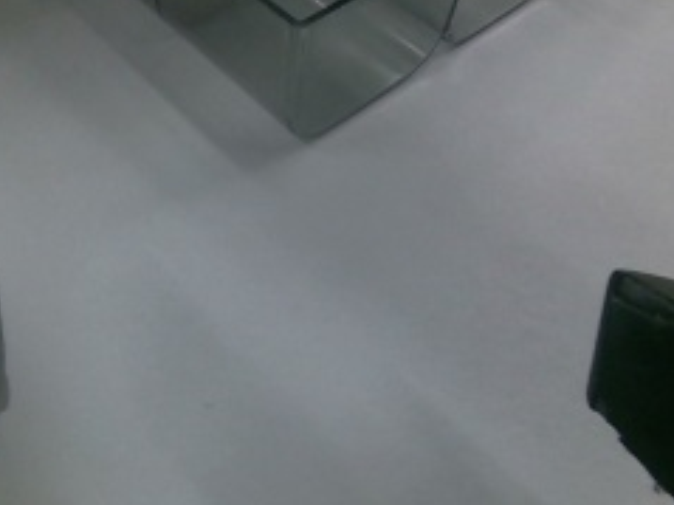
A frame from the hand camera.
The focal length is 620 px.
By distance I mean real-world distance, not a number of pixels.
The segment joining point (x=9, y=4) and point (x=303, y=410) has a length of 16.7 centimetres.
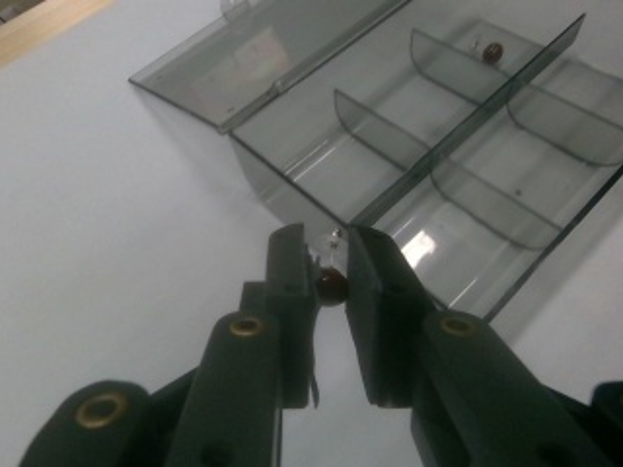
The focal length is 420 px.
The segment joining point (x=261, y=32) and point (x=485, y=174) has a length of 17.2 centimetres.
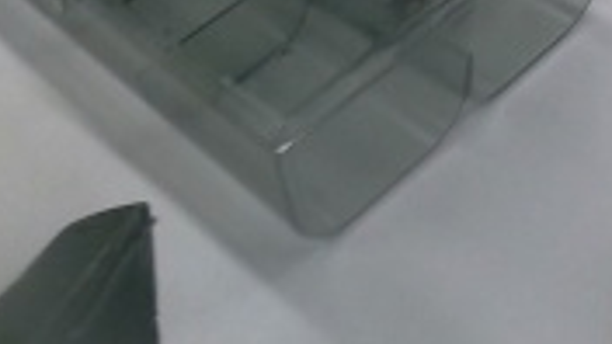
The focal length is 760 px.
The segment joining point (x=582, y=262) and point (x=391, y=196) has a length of 5.0 centimetres.
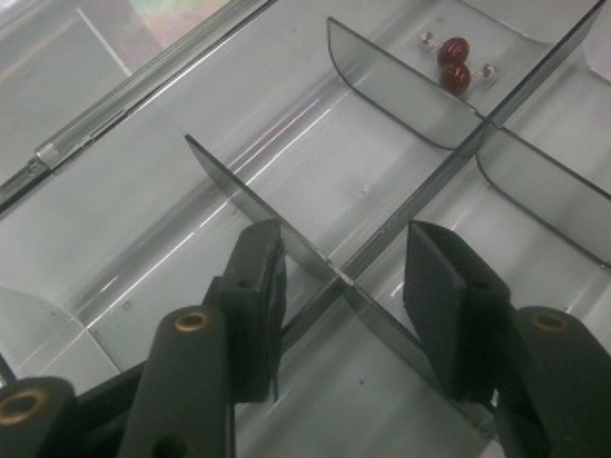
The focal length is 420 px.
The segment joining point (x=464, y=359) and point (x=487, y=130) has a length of 7.4 centimetres.
